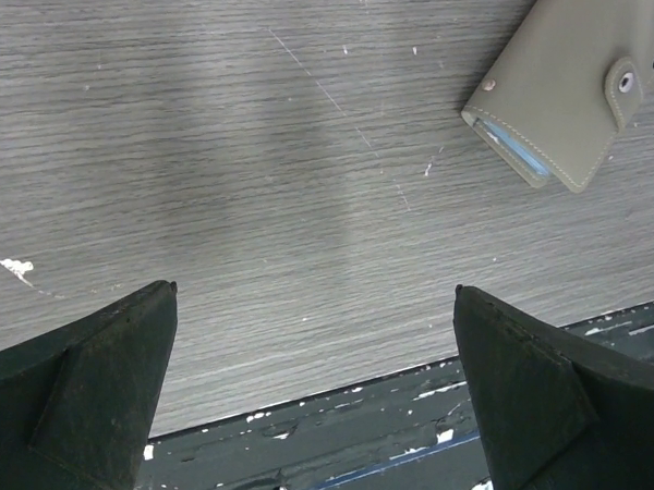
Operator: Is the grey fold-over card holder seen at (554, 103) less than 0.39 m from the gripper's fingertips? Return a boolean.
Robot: true
